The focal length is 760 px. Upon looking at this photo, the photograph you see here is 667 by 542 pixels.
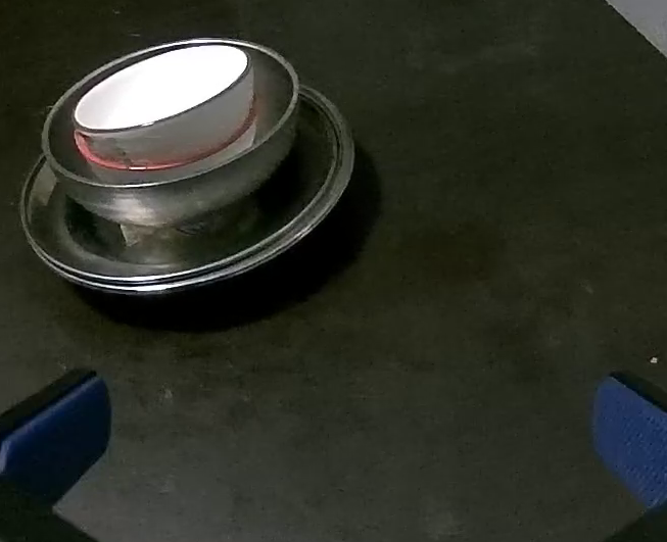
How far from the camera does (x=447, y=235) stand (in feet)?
1.177

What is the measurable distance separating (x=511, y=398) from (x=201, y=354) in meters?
0.132

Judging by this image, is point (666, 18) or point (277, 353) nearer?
point (277, 353)

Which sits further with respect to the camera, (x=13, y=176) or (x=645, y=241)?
(x=13, y=176)

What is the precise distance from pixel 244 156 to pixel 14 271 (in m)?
0.148

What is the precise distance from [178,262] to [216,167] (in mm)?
45

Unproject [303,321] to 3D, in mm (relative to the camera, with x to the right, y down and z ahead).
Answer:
(-13, 22, 332)

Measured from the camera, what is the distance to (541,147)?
0.398 meters

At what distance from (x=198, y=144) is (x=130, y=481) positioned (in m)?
0.146

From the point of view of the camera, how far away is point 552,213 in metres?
0.361

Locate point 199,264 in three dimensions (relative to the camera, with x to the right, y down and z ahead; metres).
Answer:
(-0.058, -0.002, 0.323)

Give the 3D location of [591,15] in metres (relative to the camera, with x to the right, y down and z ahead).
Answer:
(0.184, -0.179, 0.494)

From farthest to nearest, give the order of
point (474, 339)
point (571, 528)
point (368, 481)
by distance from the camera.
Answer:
1. point (474, 339)
2. point (368, 481)
3. point (571, 528)

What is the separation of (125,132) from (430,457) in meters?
0.185

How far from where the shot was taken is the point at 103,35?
1.808ft

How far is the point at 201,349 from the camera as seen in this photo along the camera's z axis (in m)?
0.326

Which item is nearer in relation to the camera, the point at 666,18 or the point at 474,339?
the point at 474,339

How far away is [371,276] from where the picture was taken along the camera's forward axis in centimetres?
34.6

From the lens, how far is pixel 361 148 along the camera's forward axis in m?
0.413

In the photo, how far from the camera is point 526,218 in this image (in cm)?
36.0

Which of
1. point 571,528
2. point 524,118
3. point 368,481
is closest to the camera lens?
point 571,528

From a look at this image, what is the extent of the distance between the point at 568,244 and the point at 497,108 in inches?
4.61

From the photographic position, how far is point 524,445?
27.5cm
